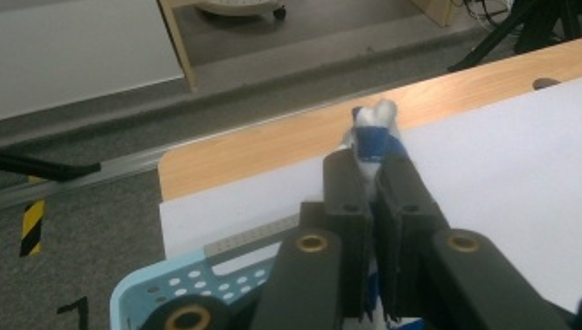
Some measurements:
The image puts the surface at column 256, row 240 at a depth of 11.3 inches.
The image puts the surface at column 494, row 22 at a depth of 66.8 inches.
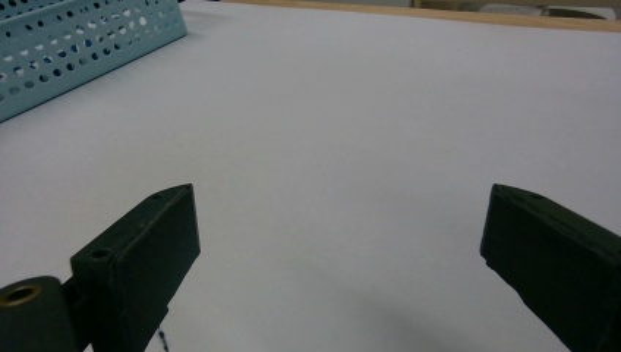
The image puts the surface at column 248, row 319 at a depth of 5.6 inches.
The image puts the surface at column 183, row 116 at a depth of 11.3 inches.
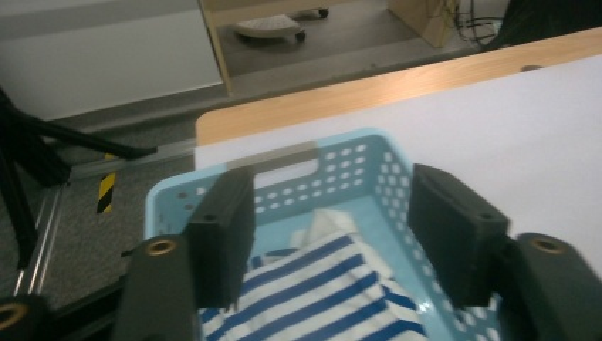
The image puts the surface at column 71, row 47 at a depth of 44.7 inches.
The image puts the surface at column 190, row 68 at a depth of 52.8 inches.
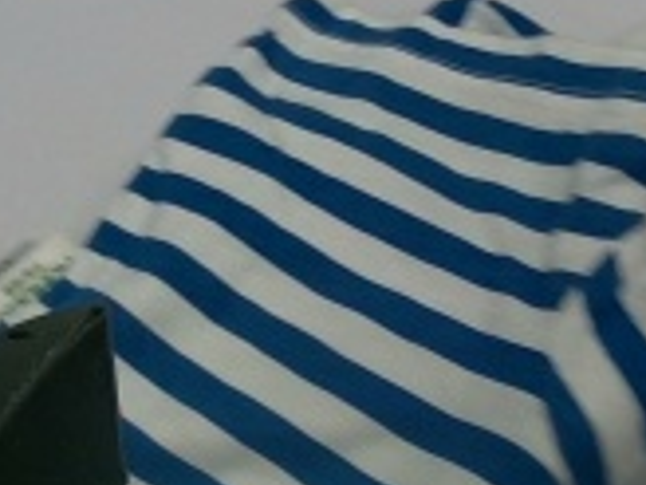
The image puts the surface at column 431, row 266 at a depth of 7.5 inches.
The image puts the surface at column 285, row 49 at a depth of 9.6 inches.
